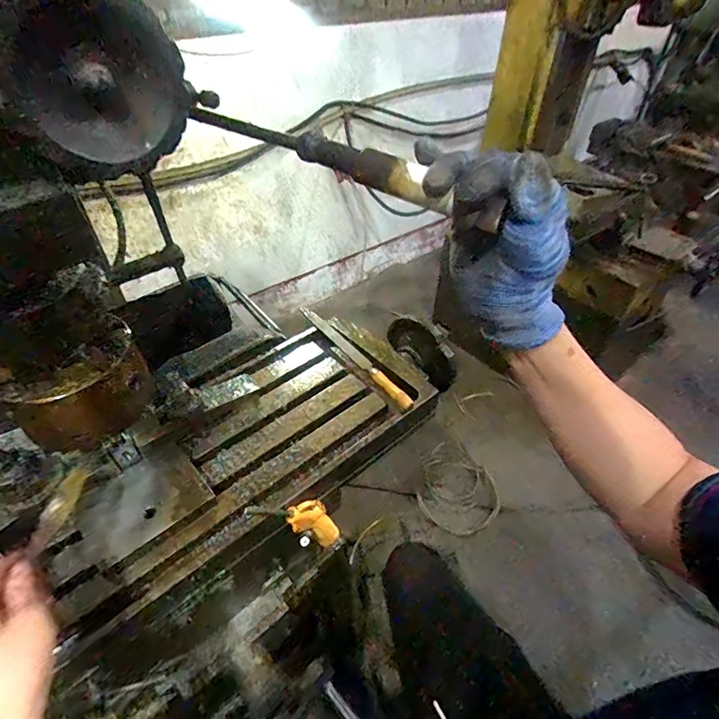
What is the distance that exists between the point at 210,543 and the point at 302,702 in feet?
0.888

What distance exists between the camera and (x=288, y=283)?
2.085 metres

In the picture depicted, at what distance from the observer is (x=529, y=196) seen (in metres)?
0.228

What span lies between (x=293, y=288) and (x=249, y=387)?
1.551 m

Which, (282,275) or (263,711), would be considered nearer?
(263,711)

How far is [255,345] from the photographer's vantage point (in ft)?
2.309

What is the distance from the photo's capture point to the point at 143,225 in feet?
4.903

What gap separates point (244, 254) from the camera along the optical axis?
5.968 ft

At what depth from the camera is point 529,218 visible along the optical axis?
0.771ft

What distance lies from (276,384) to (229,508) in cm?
19.0

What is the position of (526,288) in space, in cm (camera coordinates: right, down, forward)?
(10.2, -4.3, 26.9)

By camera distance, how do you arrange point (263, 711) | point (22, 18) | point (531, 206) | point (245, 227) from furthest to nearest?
point (245, 227)
point (263, 711)
point (22, 18)
point (531, 206)

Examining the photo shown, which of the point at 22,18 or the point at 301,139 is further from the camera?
the point at 22,18

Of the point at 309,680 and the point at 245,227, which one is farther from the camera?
the point at 245,227

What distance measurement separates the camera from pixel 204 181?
1562mm

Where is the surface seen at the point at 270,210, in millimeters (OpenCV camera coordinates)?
(-361, -604, 1795)

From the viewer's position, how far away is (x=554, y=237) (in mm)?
249

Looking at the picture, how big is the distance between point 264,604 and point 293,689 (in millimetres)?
111

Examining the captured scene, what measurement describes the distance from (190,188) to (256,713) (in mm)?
1510

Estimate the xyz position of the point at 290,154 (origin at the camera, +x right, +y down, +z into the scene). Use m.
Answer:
(-0.268, -0.800, 1.720)

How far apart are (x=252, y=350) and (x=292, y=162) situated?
129.1 centimetres

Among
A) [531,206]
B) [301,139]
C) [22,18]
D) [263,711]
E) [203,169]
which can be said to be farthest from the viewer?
[203,169]

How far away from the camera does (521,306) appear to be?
0.283 meters
